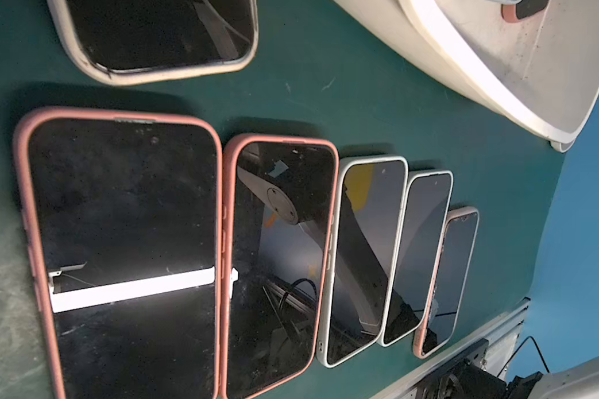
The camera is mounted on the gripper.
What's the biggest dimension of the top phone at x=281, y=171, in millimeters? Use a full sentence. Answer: The actual length of the top phone at x=281, y=171 is close to 150mm.
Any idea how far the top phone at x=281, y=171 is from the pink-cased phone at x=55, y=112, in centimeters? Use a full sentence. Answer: A string stretched from the top phone at x=281, y=171 to the pink-cased phone at x=55, y=112 would measure 10.0cm.
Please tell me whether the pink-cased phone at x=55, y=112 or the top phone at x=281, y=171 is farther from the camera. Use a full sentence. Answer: Of the pink-cased phone at x=55, y=112 and the top phone at x=281, y=171, the one sitting further away is the top phone.
